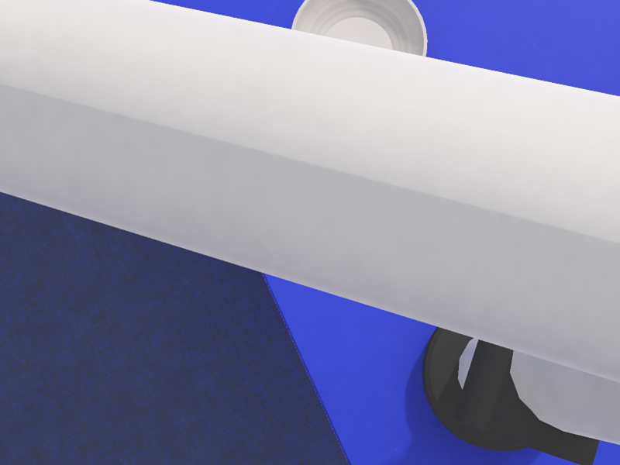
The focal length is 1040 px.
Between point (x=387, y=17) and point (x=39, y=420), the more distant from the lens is point (x=39, y=420).
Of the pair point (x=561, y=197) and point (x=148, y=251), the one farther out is point (x=148, y=251).
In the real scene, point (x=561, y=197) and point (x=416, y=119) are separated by 0.047m, point to point.
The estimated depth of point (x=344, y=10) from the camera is 1.005m.
